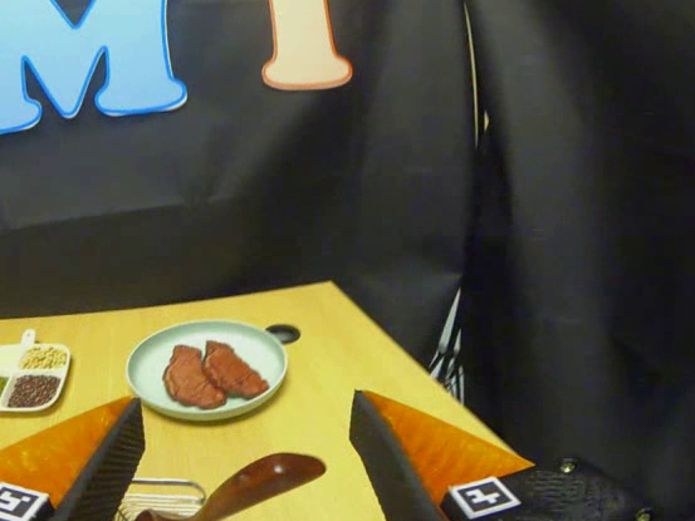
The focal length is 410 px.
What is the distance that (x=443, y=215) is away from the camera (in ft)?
2.635

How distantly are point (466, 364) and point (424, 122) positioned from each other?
1.906 ft

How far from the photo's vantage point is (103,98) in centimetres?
49.0

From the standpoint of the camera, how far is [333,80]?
0.640m

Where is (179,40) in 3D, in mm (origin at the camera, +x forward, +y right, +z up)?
(510, -246, 397)

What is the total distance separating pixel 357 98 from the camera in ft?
2.197

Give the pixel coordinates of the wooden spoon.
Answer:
(218,514)

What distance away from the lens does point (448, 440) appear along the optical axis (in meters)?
0.114

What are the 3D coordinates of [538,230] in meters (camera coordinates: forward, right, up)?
(0.681, 0.355, 0.054)

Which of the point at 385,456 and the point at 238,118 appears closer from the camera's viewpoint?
the point at 385,456

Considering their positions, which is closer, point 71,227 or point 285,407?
point 285,407

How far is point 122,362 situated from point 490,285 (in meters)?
0.676

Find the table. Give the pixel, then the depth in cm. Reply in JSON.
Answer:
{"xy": [342, 339], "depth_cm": 55.8}

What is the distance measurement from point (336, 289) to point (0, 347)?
0.567m

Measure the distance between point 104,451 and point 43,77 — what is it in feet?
2.123

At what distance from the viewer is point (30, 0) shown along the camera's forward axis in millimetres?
362

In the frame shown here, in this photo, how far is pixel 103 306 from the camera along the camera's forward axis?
0.592 m

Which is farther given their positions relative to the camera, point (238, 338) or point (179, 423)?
point (238, 338)

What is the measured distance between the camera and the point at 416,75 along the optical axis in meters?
0.688
